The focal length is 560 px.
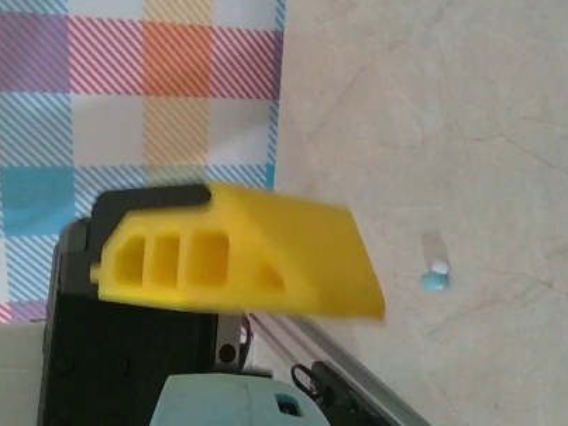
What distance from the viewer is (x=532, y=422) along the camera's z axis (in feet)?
1.193

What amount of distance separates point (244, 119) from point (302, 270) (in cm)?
68.2

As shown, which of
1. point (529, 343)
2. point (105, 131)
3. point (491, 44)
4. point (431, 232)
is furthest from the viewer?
point (105, 131)

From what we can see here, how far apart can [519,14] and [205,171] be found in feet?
1.499

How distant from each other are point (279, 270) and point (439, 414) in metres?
0.404

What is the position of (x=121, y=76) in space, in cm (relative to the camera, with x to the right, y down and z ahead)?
(-20.0, -16.7, 67.9)

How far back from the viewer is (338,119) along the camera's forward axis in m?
0.579

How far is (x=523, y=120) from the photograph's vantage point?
37.2 centimetres

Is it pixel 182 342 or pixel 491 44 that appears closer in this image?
pixel 182 342

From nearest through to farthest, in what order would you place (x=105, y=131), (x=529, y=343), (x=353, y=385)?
(x=529, y=343), (x=353, y=385), (x=105, y=131)

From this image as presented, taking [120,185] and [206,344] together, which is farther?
[120,185]

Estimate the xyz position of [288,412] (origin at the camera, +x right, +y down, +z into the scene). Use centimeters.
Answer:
(0.1, 3.0, 8.2)

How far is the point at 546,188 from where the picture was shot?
357mm

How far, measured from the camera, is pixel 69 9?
0.639 meters

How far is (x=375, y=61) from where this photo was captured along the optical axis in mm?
518

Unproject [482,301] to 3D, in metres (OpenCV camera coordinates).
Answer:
(0.140, 0.063, 0.403)

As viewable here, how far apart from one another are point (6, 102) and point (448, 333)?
0.540 metres

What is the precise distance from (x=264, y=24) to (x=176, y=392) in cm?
71.3

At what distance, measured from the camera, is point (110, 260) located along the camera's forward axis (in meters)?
0.120

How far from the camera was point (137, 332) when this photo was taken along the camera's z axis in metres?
0.148

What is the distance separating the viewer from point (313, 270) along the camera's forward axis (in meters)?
0.092

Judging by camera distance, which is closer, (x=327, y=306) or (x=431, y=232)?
(x=327, y=306)

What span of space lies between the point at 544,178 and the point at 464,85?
9.8 centimetres
